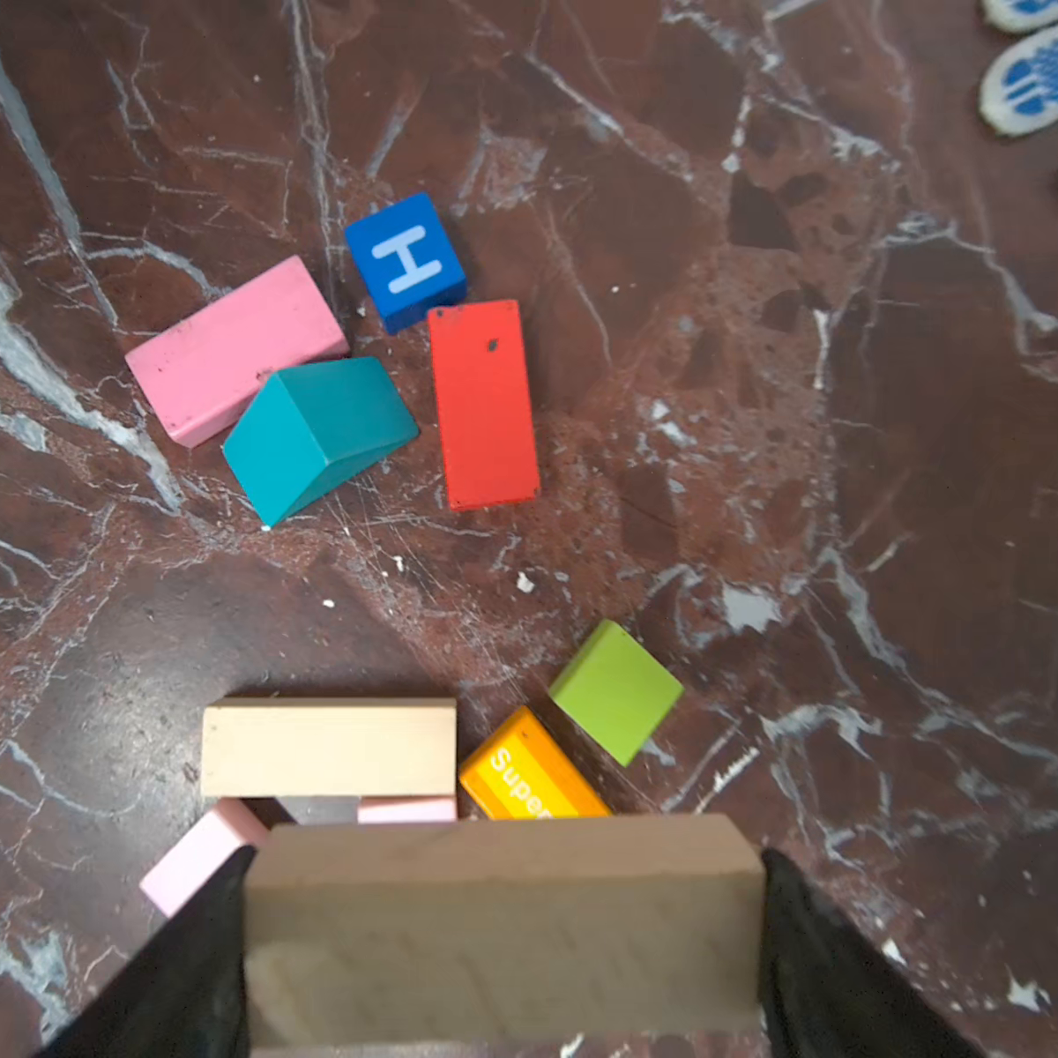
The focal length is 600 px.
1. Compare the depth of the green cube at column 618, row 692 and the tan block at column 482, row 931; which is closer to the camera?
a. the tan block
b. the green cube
a
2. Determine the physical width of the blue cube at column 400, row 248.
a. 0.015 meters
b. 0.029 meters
b
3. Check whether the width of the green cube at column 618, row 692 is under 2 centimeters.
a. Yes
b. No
b
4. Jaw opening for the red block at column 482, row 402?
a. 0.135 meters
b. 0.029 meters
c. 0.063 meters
b
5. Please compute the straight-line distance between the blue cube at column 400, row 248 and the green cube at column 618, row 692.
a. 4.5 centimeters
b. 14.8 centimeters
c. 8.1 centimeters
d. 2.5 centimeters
b
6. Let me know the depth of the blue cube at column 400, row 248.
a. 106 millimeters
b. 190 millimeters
b
